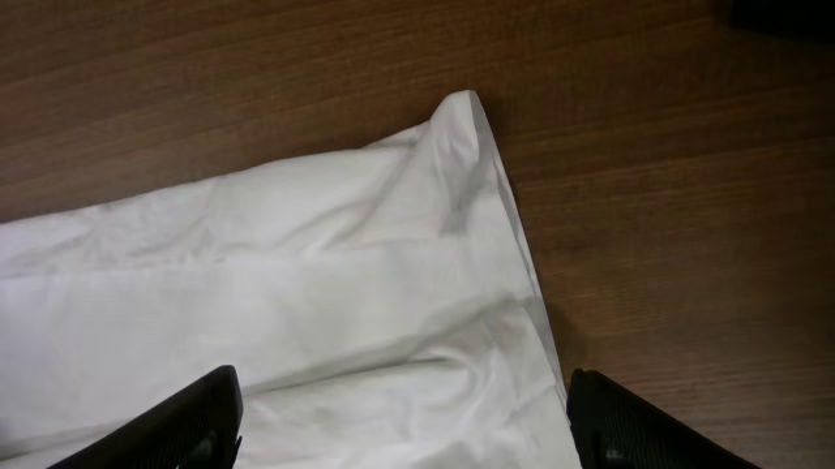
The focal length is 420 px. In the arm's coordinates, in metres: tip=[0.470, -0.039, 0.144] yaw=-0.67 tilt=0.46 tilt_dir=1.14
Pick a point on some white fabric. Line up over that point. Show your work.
White fabric: at (326, 271)
Spot straight below the gripper: (446, 297)
Offset right in the picture ≈ -0.072 m
Offset up in the picture ≈ 0.014 m
Picture right, in the arm's axes = (cos(yaw), sin(yaw)) = (cos(-0.67), sin(-0.67)) = (0.784, -0.621)
Picture up, in the arm's axes = (-sin(yaw), cos(yaw)) = (0.621, 0.784)
Move = offset right × picture right + offset up × picture up = -0.072 × (0.784, -0.621) + 0.014 × (0.621, 0.784) = (-0.048, 0.056) m
New position = tip + move = (0.470, -0.039) + (-0.048, 0.056) = (0.422, 0.017) m
Distance to move = √((-0.048)² + 0.056²) = 0.074 m
Lined up already (within 0.02 m)? 0.074 ≥ 0.02, so no
